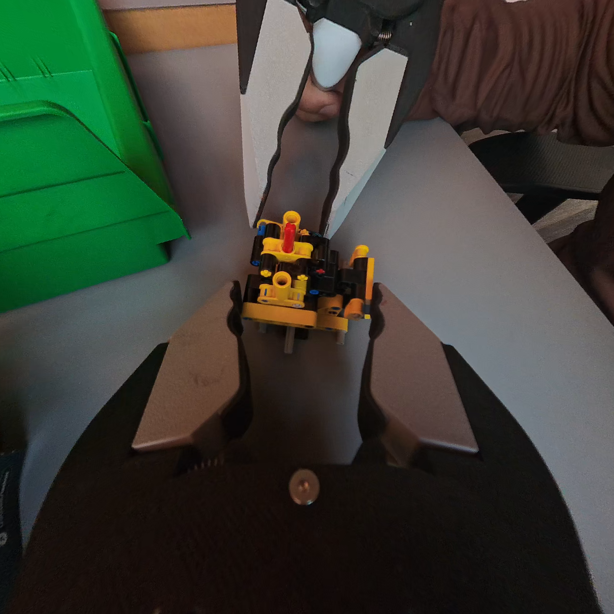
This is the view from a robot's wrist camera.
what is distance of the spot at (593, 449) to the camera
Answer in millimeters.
Roughly 161 mm from the viewpoint.
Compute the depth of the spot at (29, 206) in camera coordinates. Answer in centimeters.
It's about 9 cm away.
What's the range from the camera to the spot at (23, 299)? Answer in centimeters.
Depth: 14 cm.
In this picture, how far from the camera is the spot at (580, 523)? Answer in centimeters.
Its depth is about 15 cm.
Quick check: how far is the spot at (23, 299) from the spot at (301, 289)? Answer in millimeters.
About 147 mm.
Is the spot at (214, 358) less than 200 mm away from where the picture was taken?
Yes.
